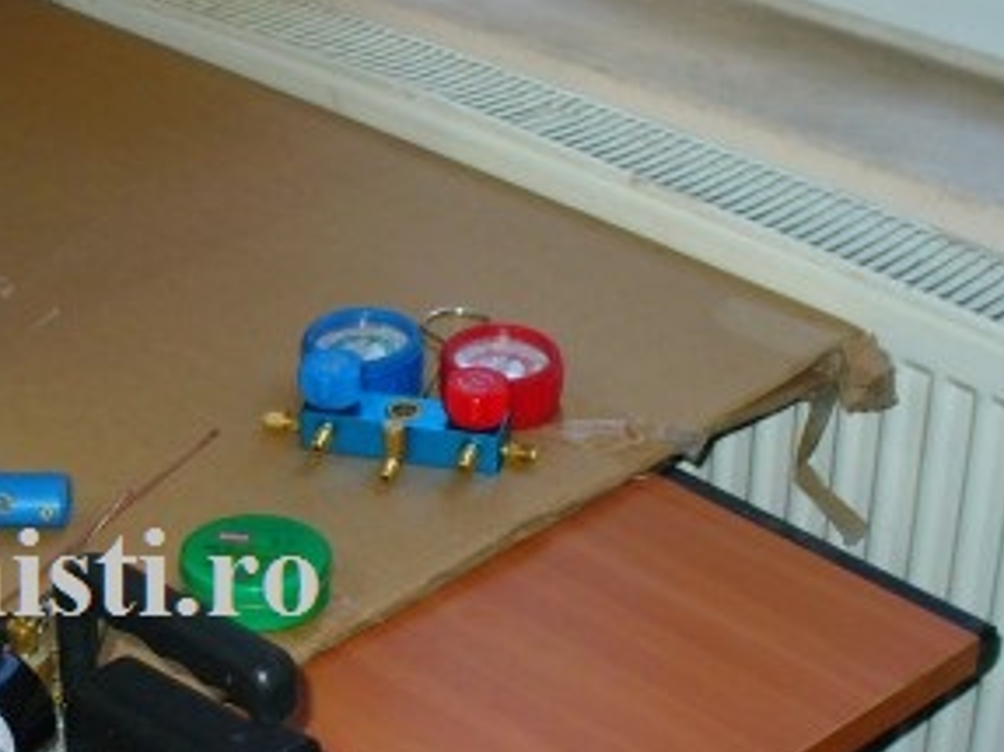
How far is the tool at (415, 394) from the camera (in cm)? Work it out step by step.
Edges: (267, 415), (555, 422)
Real span across the line of sight: about 17.9 cm
Span in pixels = sqrt((555 - 267)^2 + (422 - 415)^2) = 288 px
Focal length: about 2400 px
Depth = focal length * real span / span in pixels = 2400 * 17.9 / 288 = 149.2 cm
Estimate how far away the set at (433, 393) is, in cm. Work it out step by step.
Edges: (269, 413), (552, 424)
Real span across the line of sight: about 17.6 cm
Span in pixels = sqrt((552 - 269)^2 + (424 - 413)^2) = 283 px
Depth = focal length * real span / span in pixels = 2400 * 17.6 / 283 = 149.3 cm
